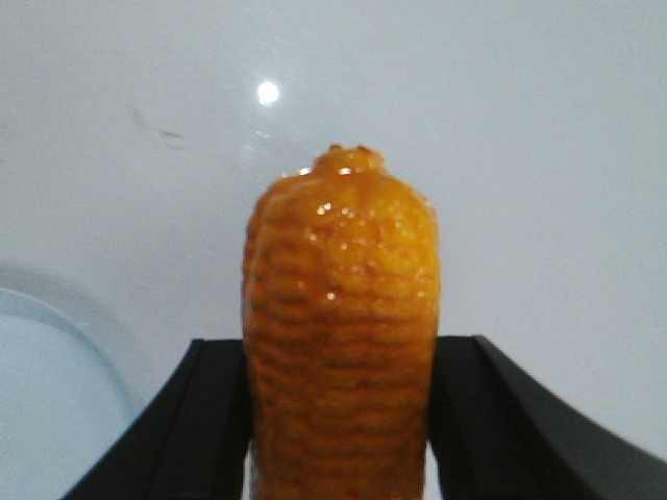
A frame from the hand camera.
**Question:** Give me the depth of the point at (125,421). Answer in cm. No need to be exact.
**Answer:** 25 cm

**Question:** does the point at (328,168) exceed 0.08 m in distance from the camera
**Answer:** yes

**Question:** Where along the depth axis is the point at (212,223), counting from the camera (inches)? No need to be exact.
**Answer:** 11 in

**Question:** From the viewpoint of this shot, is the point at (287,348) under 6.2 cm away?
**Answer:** no

